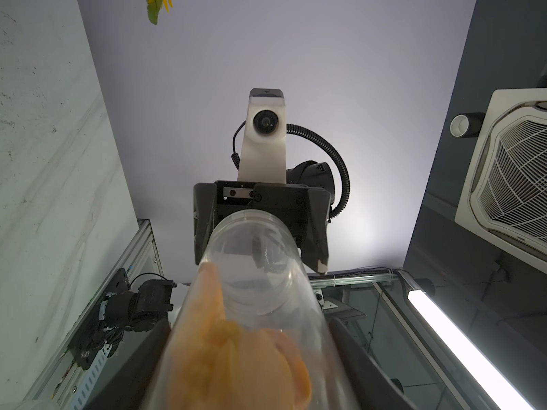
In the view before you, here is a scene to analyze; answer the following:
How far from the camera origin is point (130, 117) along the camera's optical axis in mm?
599

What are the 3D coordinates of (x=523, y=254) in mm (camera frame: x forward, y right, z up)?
(1665, 1603, -297)

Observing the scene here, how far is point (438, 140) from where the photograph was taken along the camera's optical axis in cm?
76.6

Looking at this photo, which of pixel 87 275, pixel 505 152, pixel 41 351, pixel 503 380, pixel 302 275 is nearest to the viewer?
pixel 302 275

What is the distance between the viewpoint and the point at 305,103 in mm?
660

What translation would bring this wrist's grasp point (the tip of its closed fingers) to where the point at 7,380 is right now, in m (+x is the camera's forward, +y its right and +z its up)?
(0.167, -0.331, -0.162)

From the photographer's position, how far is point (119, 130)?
0.608 m

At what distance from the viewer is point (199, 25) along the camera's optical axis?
1.786ft

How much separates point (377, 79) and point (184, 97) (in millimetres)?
535

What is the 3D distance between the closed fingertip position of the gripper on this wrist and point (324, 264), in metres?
0.083

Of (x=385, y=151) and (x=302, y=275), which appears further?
(x=385, y=151)

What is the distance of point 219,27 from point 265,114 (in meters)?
0.506

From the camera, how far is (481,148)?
6.001 feet

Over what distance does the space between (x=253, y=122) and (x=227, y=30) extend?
50.1cm

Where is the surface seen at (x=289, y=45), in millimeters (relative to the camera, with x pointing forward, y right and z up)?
(595, 37, 384)

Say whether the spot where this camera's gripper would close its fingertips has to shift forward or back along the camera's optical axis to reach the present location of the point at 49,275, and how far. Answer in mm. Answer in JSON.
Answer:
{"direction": "forward", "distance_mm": 240}

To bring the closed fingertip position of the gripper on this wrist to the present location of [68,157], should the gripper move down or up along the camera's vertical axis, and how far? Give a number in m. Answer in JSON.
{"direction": "up", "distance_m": 0.132}

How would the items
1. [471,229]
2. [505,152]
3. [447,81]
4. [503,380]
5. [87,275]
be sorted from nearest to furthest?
[87,275] → [503,380] → [447,81] → [505,152] → [471,229]

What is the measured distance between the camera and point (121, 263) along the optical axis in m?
0.548

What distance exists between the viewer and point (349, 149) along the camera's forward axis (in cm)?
73.6

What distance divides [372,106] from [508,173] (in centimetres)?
160.0

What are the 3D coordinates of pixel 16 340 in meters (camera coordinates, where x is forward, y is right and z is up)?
(0.277, -0.347, -0.171)

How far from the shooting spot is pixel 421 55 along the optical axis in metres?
0.656

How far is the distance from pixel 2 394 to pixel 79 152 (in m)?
0.366

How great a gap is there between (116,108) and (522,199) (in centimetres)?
225.6

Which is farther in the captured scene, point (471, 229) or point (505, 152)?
point (471, 229)
